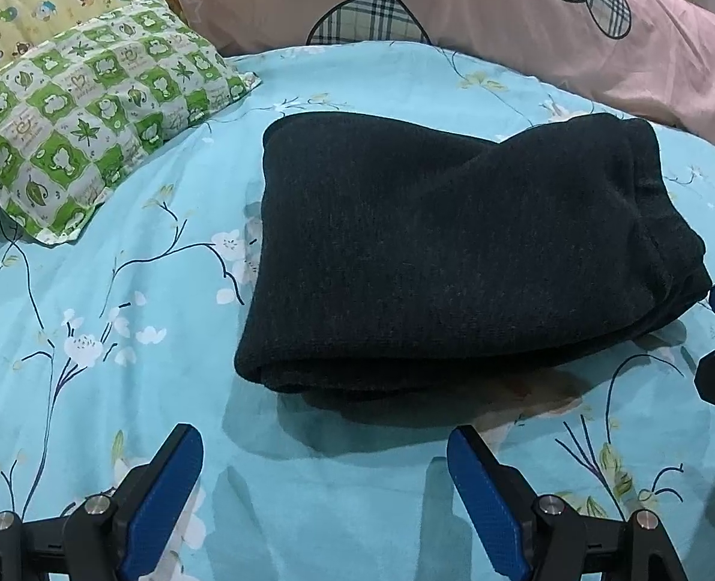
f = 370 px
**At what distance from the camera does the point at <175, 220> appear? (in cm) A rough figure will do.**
23 centimeters

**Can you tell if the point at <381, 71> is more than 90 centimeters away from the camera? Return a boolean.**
False

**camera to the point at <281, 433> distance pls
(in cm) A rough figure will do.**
13 centimeters

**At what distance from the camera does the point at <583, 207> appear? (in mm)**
140 millimeters

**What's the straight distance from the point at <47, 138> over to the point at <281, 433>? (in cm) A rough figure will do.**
31 centimeters

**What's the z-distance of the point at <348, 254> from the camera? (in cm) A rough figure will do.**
12 centimeters

